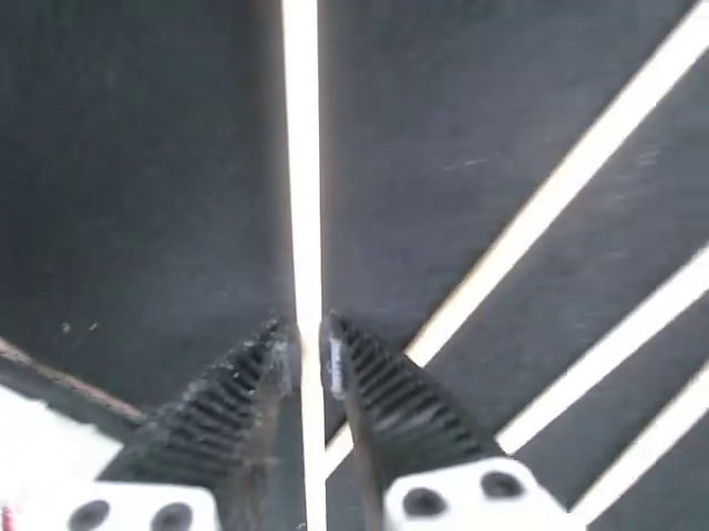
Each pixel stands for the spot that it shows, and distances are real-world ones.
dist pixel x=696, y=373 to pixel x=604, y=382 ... 3 cm
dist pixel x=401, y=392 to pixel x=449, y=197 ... 5 cm
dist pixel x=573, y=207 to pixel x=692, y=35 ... 4 cm
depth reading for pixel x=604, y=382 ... 15 cm
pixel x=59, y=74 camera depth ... 11 cm
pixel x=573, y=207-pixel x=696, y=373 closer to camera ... pixel x=573, y=207
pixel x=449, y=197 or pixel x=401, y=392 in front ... pixel x=401, y=392
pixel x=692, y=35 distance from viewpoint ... 11 cm
